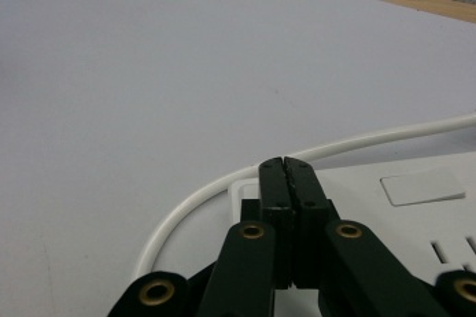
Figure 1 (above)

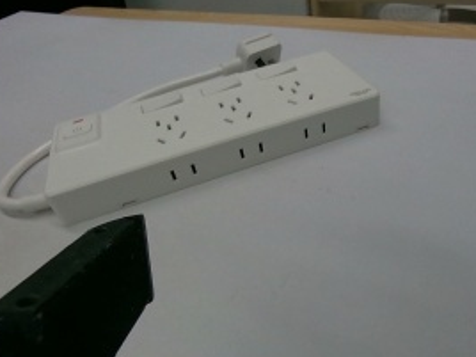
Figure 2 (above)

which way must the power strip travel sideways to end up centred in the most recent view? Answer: right
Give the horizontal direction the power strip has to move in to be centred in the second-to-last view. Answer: left
